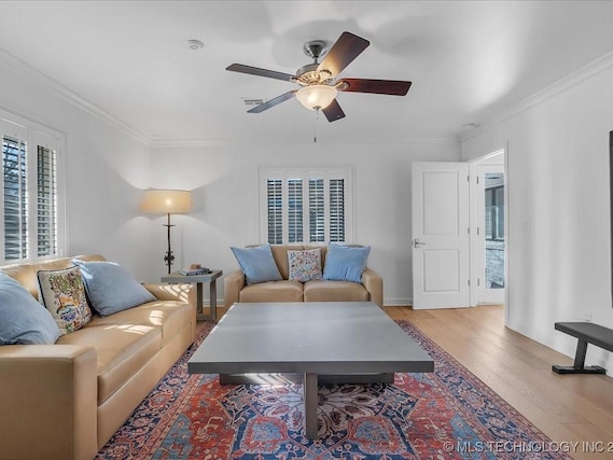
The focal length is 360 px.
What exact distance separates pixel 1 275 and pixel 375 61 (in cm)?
287

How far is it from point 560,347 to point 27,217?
15.3ft

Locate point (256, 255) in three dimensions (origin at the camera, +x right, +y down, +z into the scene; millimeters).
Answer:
(-620, 321, 4412)

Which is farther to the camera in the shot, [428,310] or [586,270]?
[428,310]

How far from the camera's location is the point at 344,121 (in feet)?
13.9

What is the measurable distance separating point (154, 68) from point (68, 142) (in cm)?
125

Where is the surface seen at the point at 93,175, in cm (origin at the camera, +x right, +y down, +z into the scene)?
(-220, -57, 361)

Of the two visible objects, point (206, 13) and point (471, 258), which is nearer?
point (206, 13)

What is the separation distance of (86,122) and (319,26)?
2655mm

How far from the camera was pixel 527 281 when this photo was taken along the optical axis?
3746mm

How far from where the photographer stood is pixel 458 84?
3.20 metres

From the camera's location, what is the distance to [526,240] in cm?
376

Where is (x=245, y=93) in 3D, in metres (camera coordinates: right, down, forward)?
(-0.57, -1.27, 3.29)

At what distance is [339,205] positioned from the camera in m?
5.14

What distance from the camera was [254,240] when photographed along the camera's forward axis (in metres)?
5.10

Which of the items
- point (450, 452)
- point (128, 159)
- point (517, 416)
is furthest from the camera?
point (128, 159)

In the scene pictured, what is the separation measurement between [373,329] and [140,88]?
9.24 feet

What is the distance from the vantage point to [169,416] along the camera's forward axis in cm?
216

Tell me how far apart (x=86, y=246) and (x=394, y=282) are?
3.88 meters

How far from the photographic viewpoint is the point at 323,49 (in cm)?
243

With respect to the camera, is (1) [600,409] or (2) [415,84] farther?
(2) [415,84]

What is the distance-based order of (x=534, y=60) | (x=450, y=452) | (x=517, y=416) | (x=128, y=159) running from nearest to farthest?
(x=450, y=452), (x=517, y=416), (x=534, y=60), (x=128, y=159)

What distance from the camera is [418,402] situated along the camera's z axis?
7.73ft
